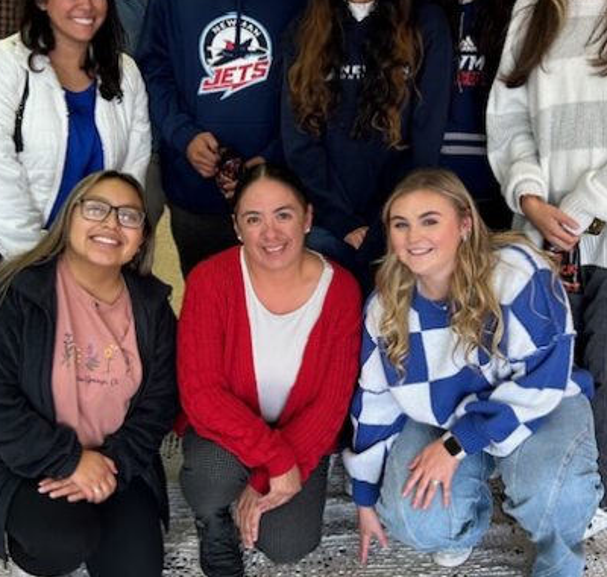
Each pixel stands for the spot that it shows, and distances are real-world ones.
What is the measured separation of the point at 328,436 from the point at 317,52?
2.87 feet

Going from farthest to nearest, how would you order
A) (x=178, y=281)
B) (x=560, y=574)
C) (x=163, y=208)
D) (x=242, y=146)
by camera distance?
(x=178, y=281) > (x=163, y=208) > (x=242, y=146) > (x=560, y=574)

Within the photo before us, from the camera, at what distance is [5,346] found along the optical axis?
5.85 feet

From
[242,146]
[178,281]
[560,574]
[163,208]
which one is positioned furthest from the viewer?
[178,281]

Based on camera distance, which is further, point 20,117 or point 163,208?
point 163,208

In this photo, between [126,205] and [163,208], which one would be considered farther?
[163,208]

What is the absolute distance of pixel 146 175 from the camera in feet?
7.76

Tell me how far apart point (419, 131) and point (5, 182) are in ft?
3.18

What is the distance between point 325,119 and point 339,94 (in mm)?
65

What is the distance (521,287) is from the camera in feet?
5.69

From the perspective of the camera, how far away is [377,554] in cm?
202

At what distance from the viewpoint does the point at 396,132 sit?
1949 millimetres

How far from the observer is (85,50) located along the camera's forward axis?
2.08 m

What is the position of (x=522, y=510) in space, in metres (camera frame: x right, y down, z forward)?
(0.46, 0.47, 1.80)

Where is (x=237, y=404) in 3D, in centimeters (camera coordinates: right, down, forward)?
(-14, 25, 188)

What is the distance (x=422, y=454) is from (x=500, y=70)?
0.88 m

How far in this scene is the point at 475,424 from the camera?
5.83ft

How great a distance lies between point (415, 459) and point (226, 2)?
1209 mm

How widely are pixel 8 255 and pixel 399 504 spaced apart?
1.09m

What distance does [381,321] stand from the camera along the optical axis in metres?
1.83

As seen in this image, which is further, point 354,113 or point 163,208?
point 163,208

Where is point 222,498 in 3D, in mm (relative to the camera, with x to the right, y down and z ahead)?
(-175, 456, 1910)

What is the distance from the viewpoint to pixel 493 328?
175cm
